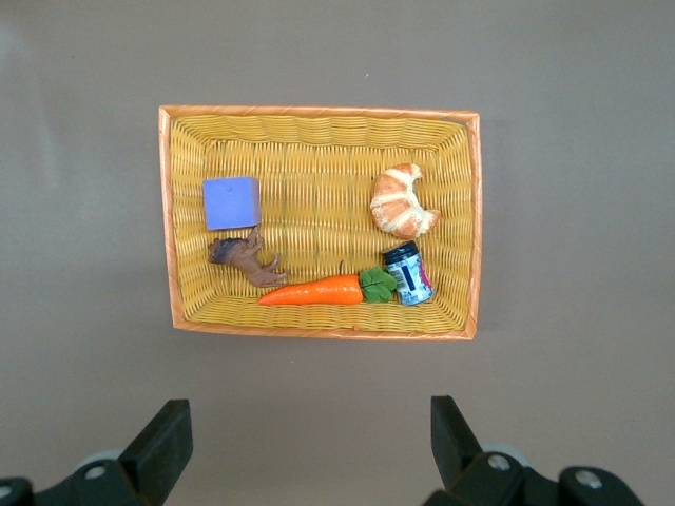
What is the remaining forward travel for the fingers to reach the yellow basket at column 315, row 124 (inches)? About 14.4 inches.
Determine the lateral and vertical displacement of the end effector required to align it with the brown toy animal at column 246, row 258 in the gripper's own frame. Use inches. Left 4.4 inches / up 0.4 inches.
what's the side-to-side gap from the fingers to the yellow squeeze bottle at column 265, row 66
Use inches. The camera can't see the yellow squeeze bottle from here.
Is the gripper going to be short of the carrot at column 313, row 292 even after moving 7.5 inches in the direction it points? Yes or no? Yes.
